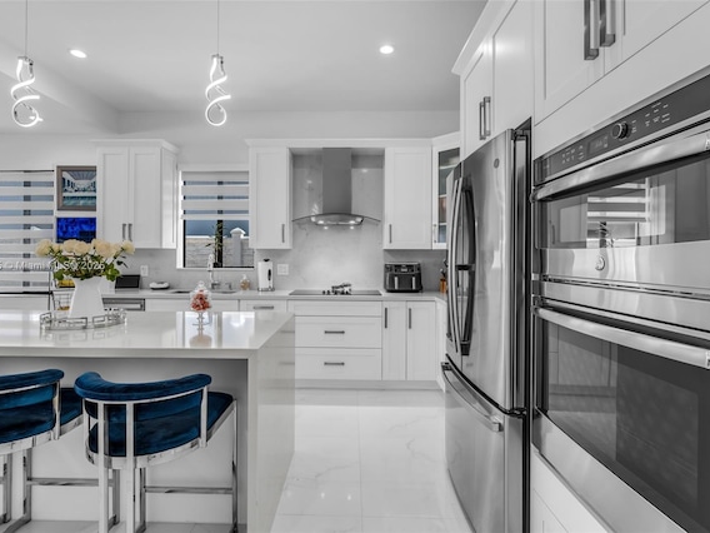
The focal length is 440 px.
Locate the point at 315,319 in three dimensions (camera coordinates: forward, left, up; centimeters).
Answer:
(415, 38, -51)

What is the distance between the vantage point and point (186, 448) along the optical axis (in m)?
1.63

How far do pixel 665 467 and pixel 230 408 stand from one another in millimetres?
1581

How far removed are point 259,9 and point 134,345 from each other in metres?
2.35

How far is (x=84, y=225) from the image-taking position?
15.7 ft

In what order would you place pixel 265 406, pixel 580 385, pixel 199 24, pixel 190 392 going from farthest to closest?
pixel 199 24
pixel 265 406
pixel 190 392
pixel 580 385

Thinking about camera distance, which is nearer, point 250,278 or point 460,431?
point 460,431

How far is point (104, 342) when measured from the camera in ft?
5.94

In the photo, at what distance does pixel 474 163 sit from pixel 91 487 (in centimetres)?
238

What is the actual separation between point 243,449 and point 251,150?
3136 mm

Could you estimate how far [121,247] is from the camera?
229 cm

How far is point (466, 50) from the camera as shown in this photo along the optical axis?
2.39m

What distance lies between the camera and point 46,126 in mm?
4539

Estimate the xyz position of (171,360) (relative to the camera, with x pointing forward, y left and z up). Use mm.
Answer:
(2031, 860, -443)

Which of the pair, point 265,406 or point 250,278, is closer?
point 265,406

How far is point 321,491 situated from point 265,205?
2.88 meters

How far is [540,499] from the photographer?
1.56 metres

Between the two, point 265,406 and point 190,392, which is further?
point 265,406

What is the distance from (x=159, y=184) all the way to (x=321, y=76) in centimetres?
202

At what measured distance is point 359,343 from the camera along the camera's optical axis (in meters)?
4.17

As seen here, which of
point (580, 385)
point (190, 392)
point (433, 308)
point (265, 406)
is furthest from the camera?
point (433, 308)

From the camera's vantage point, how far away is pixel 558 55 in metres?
1.40

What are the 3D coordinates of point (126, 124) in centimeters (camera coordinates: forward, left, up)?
(485, 256, 159)
